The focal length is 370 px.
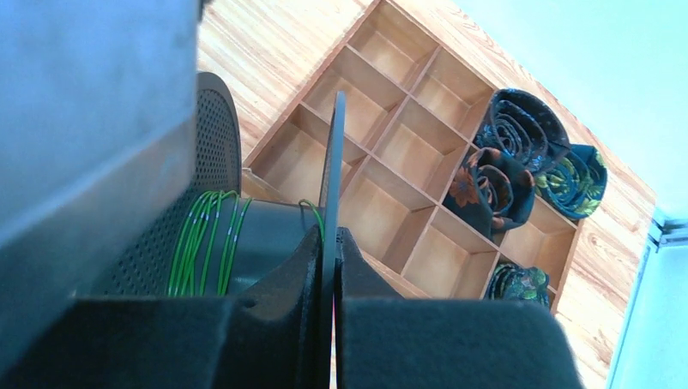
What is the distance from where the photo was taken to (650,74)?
436mm

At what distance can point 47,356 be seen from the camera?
1.21 inches

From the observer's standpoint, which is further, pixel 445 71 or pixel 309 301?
pixel 445 71

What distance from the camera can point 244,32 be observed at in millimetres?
388

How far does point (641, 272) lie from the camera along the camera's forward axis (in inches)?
21.12

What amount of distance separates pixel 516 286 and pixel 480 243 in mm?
55

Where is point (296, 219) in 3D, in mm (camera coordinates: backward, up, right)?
(-172, -12, -22)

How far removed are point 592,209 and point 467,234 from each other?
16.1 centimetres

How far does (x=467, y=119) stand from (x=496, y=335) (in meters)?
0.443

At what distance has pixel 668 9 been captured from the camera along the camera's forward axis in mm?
380

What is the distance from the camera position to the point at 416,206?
38.7 cm

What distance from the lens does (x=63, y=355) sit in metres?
0.031

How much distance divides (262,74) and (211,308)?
383 mm

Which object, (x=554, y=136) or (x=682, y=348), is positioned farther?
(x=682, y=348)

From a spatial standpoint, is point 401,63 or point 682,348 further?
point 682,348

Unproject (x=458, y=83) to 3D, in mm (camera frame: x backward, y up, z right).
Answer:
(-444, 135, 140)

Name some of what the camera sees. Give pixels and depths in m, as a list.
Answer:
- wooden compartment tray (398, 147): 0.417 m

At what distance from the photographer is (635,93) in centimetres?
46.3
